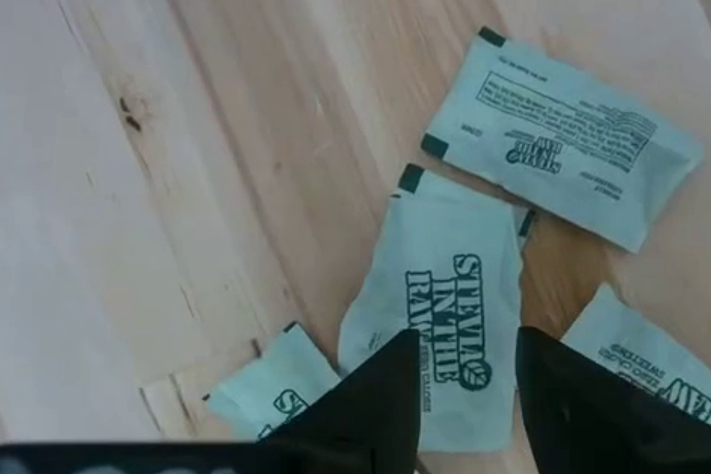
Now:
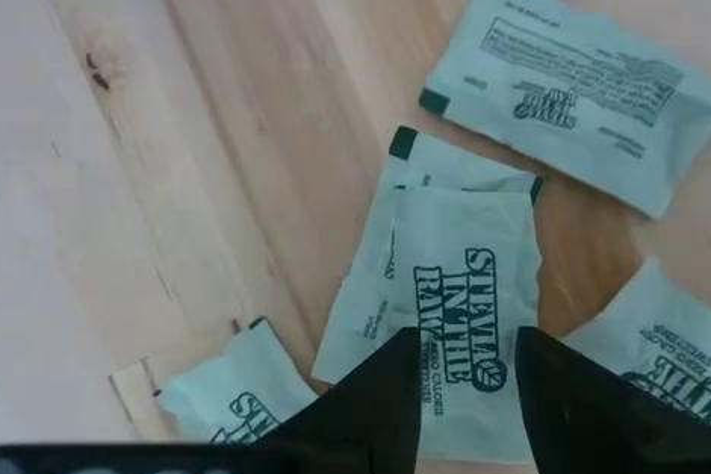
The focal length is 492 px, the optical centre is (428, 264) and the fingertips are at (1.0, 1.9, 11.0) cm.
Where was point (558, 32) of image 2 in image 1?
[546, 85]
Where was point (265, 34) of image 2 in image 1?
[282, 82]
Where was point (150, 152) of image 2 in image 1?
[176, 184]
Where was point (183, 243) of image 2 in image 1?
[206, 268]
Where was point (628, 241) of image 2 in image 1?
[607, 274]
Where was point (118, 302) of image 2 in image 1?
[147, 321]
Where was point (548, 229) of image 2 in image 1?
[537, 263]
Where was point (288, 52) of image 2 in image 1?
[302, 98]
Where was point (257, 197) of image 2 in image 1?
[274, 227]
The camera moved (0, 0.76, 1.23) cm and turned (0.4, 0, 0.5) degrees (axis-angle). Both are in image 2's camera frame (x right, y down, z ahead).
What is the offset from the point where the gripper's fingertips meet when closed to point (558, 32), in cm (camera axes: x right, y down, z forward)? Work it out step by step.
In image 1: (546, 85)
Lens distortion: small
Corrected for the turn = (546, 85) rotated by (-0.4, 0, -0.5) degrees = (544, 88)
Shift in y = 88 - 32 = 56 px
Pixels from centre = 88 - 264 = -176 px
Depth = (focal length * move down - pixels from centre * move ahead) / shift = (492 * 0.76 - (-176) * 1.23) / 56 = (373.92 - (-216.48)) / 56 = 590.4 / 56 = 10.5 cm
Right of the camera = (x - centre x) * depth / focal length = (558 - 428) * 10.5 / 492 = 2.8 cm
Down from the camera = (y - centre y) * depth / focal length = (32 - 264) * 10.5 / 492 = -5.0 cm
From the fingertips = (right, down, depth) - fingertips = (2.8, -5.0, 10.5) - (1.0, 1.9, 11.0) = (1.8, -6.9, -0.5) cm
If I closed now, would that point be between the fingertips? no
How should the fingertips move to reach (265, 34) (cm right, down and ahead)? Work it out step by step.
In image 1: (282, 82)
Lens distortion: small
Corrected for the turn = (282, 82) rotated by (-0.4, 0, -0.5) degrees = (281, 87)
Shift in y = 87 - 34 = 53 px
Pixels from centre = 87 - 264 = -177 px
Depth = (focal length * move down - pixels from centre * move ahead) / shift = (492 * 0.76 - (-177) * 1.23) / 53 = (373.92 - (-217.71)) / 53 = 591.63 / 53 = 11.2 cm
Right of the camera = (x - centre x) * depth / focal length = (265 - 428) * 11.2 / 492 = -3.7 cm
Down from the camera = (y - centre y) * depth / focal length = (34 - 264) * 11.2 / 492 = -5.2 cm
From the fingertips = (right, down, depth) - fingertips = (-3.7, -5.2, 11.2) - (1.0, 1.9, 11.0) = (-4.7, -7.1, 0.2) cm
If I closed now, would that point be between the fingertips? no
